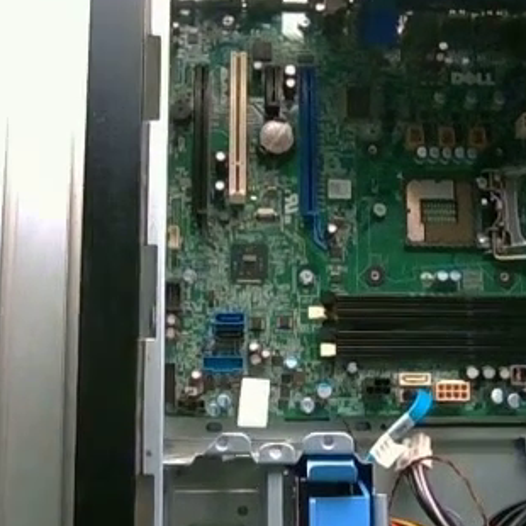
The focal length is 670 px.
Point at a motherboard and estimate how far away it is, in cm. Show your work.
Location: (379, 185)
Endpoints: (380, 416), (386, 30)
Span in pixels = sqrt((386 - 380)^2 + (416 - 30)^2) = 386 px
Physical span: about 22.5 cm
Depth = focal length * physical span / span in pixels = 670 * 22.5 / 386 = 39.1 cm
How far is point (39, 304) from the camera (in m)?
0.391
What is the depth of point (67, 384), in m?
0.386
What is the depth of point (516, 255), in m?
0.381
